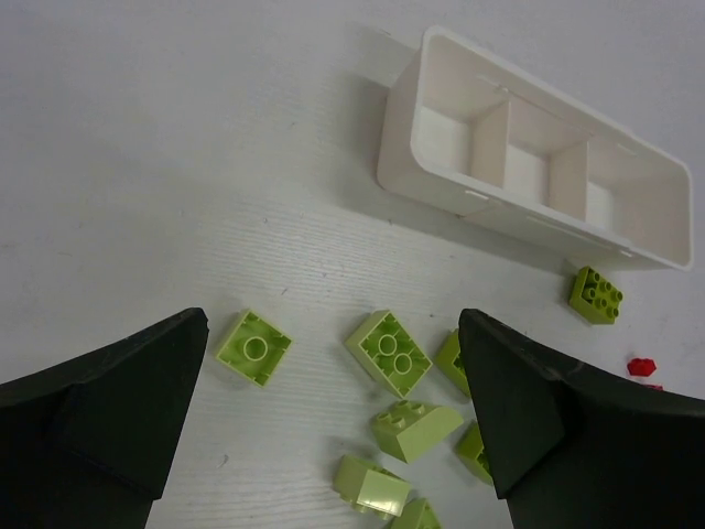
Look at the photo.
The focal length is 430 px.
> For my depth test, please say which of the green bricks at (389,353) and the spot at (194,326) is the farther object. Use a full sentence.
In this photo, of the green bricks at (389,353) and the spot at (194,326), the more distant one is the green bricks at (389,353).
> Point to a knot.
I can't see the knot here.
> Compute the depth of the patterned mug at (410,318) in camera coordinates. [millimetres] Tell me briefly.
I don't see any patterned mug in this image.
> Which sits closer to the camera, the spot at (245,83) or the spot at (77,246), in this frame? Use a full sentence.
Of the spot at (245,83) and the spot at (77,246), the lower depth value goes to the spot at (77,246).
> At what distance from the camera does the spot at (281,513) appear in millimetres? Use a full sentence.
The spot at (281,513) lies at roughly 248 mm from the camera.
